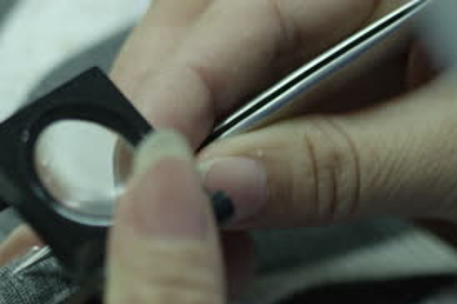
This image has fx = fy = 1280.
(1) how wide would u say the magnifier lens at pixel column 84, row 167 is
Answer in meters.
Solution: 0.019m
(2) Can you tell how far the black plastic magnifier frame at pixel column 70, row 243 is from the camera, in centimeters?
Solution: 19.3cm
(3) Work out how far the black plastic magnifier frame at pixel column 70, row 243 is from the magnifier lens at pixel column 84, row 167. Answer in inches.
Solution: 1.1in
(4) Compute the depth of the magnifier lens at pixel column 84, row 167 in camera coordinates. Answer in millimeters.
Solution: 218mm
